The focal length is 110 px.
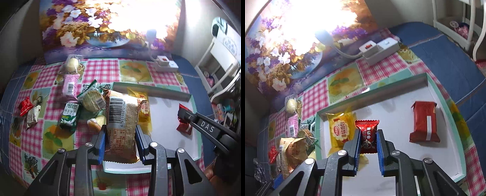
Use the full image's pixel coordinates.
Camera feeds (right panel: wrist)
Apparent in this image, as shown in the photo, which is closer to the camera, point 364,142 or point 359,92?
point 364,142

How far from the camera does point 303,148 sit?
0.129 metres

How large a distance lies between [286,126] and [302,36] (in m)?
0.349

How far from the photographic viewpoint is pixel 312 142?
218 mm

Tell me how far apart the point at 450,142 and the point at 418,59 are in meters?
0.225

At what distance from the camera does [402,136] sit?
0.626 feet

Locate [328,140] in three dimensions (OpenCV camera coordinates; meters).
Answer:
(-0.094, 0.106, 0.245)

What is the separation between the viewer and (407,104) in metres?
0.217

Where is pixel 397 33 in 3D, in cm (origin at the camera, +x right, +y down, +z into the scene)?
(12.3, -25.3, 35.4)

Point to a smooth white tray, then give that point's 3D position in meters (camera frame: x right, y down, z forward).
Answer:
(402,138), at (0.071, 0.077, 0.189)

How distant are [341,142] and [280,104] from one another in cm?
43.6

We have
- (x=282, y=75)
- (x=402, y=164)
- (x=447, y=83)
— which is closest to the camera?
(x=402, y=164)

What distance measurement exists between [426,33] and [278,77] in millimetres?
604

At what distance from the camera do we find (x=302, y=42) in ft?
0.897

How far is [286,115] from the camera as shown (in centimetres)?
37.8

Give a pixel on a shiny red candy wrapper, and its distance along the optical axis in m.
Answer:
(368, 136), 0.106 m

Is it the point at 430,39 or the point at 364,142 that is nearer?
the point at 364,142

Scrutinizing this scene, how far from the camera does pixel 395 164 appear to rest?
2.59 inches

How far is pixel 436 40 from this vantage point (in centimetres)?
27.2
